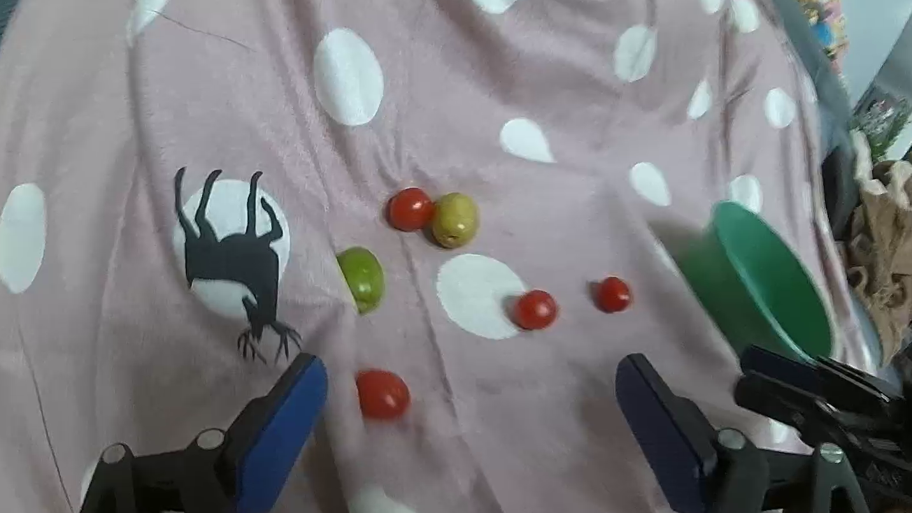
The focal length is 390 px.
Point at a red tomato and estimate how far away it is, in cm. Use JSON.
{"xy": [385, 397], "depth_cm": 18.1}
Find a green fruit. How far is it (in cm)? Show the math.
Position in the image: (360, 267)
Opposite edges: (352, 247), (377, 306)
Apparent size = √((377 − 352)² + (306 − 247)²) = 64 px
Actual size ≈ 3.9 cm
Depth = focal length × actual size ÷ apparent size = 390 × 3.9 ÷ 64 = 23.8 cm
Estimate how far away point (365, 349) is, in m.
0.215
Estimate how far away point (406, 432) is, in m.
0.189
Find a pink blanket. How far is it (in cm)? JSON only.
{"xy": [332, 23], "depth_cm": 23.1}
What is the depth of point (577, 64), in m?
0.363
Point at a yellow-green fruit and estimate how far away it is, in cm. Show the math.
Position in the image: (456, 218)
Opposite edges: (448, 248), (463, 193)
Apparent size = √((463 − 448)² + (248 − 193)²) = 57 px
Actual size ≈ 4.2 cm
Depth = focal length × actual size ÷ apparent size = 390 × 4.2 ÷ 57 = 28.7 cm
